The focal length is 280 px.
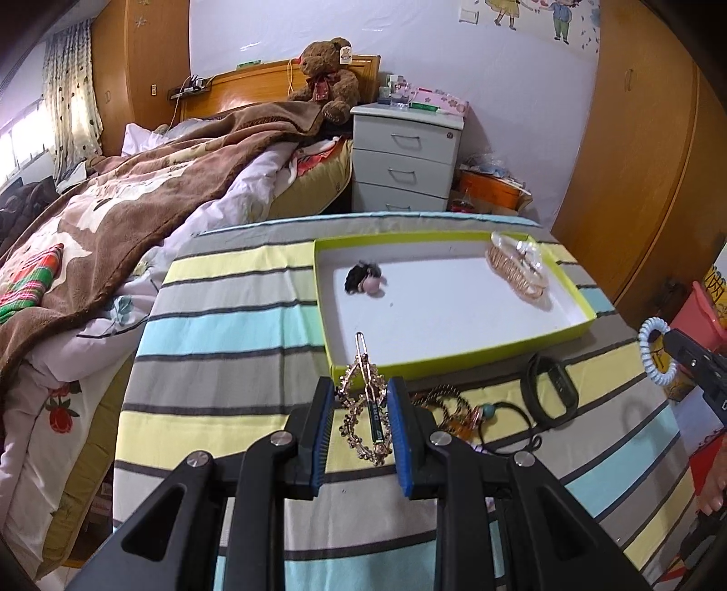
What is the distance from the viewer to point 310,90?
920mm

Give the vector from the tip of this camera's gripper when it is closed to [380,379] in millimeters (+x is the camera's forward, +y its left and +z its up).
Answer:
(2, -10, 2)

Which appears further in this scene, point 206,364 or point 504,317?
point 504,317

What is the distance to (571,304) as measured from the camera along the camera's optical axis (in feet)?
0.840

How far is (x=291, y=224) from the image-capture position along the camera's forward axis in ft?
1.161

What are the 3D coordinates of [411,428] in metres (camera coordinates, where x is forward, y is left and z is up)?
(0.082, -0.017, -0.036)

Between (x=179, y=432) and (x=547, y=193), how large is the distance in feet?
5.472

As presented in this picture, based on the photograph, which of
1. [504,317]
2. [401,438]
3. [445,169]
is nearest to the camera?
[401,438]

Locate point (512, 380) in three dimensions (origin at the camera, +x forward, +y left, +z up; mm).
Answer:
(210, -131, -58)

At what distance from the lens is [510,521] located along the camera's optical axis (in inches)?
1.93

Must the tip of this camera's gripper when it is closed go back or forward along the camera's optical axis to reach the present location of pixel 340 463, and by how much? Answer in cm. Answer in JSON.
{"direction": "forward", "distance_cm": 3.4}

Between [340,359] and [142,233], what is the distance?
1.690 feet

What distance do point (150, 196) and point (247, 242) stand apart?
578 millimetres

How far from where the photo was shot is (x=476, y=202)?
1.108 meters

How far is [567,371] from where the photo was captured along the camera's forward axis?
0.641 feet

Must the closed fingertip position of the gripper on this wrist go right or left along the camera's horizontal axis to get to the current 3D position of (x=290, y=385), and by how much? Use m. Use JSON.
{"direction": "left", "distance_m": 0.052}

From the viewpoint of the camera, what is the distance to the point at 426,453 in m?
0.074

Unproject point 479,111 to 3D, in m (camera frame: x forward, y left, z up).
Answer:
(1.004, -0.580, 0.978)

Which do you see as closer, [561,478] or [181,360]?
[561,478]

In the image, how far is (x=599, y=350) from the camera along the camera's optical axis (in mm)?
229

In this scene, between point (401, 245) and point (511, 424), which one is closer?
point (511, 424)

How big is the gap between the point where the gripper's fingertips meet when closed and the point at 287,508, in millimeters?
99

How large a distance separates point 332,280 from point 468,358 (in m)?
0.151

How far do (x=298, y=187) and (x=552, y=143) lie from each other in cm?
125.6

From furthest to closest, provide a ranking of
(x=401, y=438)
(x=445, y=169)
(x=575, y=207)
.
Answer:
(x=575, y=207)
(x=445, y=169)
(x=401, y=438)

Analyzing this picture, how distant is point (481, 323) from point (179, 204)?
0.655m

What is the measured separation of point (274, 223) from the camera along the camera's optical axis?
35.7 centimetres
